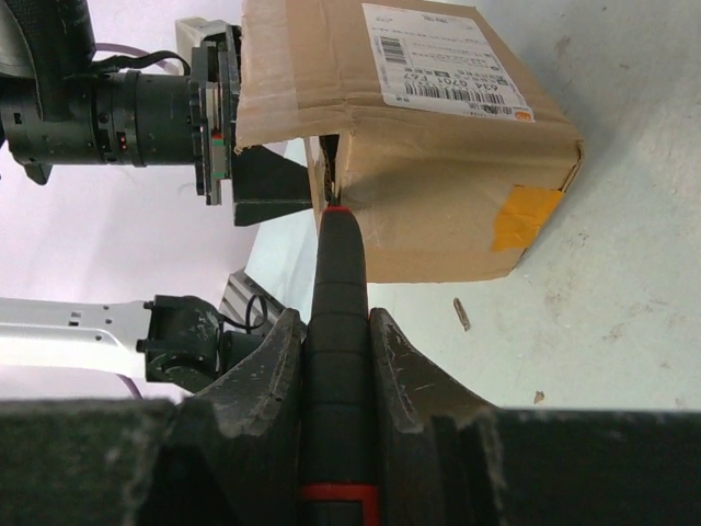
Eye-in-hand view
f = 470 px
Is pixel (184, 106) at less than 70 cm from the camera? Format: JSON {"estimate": true}
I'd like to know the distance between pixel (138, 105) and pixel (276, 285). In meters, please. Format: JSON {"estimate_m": 0.371}
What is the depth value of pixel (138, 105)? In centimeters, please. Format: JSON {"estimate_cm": 27.3}
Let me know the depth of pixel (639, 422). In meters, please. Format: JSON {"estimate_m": 0.034}
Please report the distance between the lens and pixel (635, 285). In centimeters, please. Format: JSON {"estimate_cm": 22.7}
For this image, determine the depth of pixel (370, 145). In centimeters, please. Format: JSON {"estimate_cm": 20.0}
